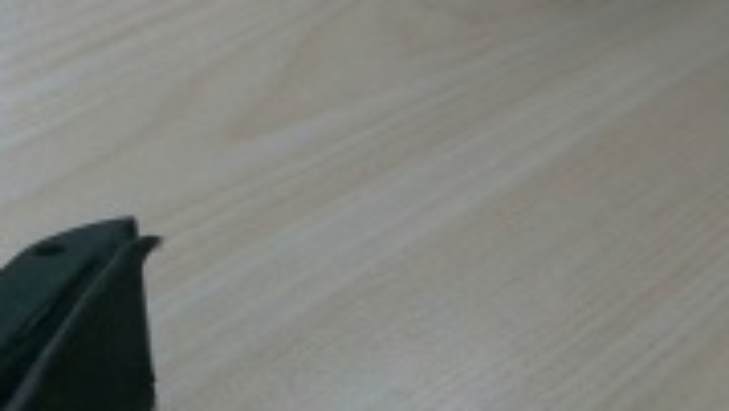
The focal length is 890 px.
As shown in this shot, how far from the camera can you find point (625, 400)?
166 mm

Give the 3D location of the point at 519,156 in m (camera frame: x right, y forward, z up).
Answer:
(0.037, 0.210, 0.012)

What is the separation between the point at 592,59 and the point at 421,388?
0.114 metres

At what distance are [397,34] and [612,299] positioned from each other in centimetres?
9.8

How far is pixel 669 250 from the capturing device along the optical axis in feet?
0.628

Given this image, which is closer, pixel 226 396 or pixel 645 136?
pixel 226 396

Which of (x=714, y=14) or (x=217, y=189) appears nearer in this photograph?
(x=217, y=189)

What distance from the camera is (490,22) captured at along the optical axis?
0.806ft

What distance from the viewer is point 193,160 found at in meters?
0.205

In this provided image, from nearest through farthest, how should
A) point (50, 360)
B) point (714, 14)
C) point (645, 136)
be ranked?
point (50, 360) < point (645, 136) < point (714, 14)

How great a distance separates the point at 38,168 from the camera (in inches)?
7.96

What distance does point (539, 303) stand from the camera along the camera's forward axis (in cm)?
18.1

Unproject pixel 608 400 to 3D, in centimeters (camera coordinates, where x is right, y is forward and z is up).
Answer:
(4.7, 16.5, -3.7)

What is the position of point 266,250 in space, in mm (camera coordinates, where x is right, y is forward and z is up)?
(-20, 188, -9)

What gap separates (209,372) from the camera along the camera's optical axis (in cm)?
16.8

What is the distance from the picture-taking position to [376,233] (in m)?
0.192

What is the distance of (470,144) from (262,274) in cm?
6.2

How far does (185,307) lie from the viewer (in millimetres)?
178

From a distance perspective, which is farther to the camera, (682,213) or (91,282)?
(682,213)

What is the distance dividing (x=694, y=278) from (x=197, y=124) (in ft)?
0.391

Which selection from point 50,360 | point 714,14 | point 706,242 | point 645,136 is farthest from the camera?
point 714,14

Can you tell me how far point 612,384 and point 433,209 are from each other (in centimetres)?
5.5
